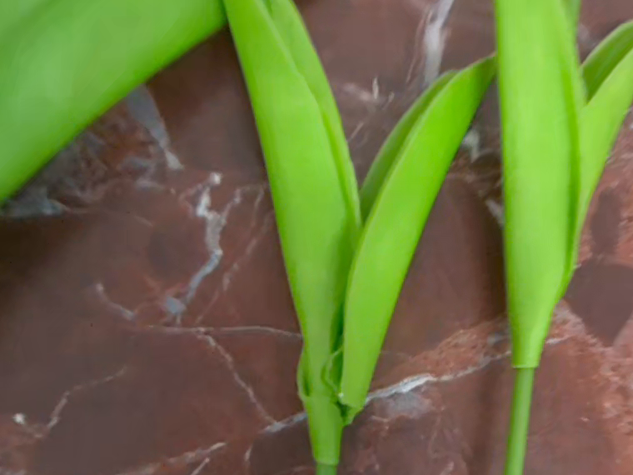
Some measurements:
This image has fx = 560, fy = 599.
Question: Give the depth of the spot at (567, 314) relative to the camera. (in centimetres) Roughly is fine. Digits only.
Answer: 15

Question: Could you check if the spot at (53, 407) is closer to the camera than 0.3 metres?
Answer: Yes.

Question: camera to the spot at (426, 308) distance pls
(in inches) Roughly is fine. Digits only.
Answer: 6

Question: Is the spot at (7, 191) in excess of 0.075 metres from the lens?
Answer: Yes.

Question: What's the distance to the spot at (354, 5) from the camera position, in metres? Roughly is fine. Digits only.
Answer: 0.16

